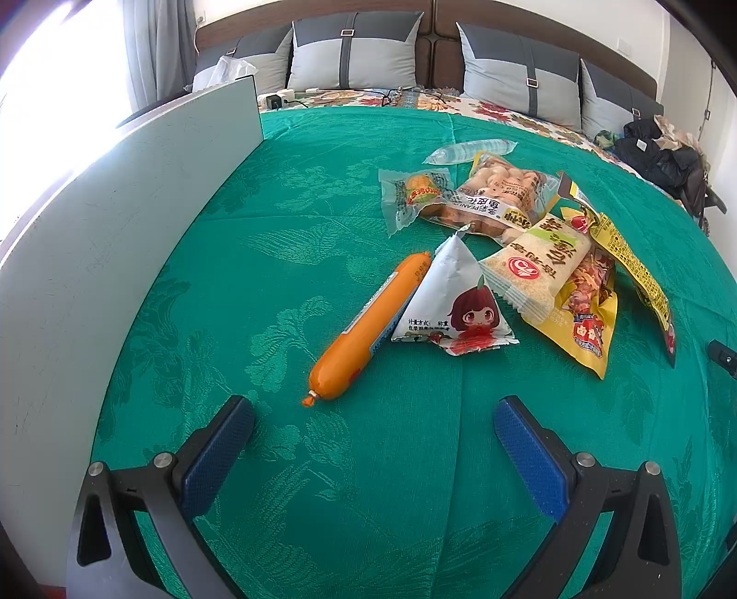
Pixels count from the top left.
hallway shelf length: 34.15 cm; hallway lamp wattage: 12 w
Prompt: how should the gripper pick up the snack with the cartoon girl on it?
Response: close gently on its sides so the wrapper doesn't get crushed or torn.

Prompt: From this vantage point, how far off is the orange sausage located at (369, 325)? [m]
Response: 0.121 m.

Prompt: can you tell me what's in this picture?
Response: a gripper is held over a green patterned cloth on a bed with a bunch of packaged snacks on it, and there are grey and white cushions at the back.

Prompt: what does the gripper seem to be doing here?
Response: it looks like it's getting ready to pick up one of the packaged snacks laid out on the green cloth.

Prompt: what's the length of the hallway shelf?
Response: the hallway shelf is 34.15 cm long.

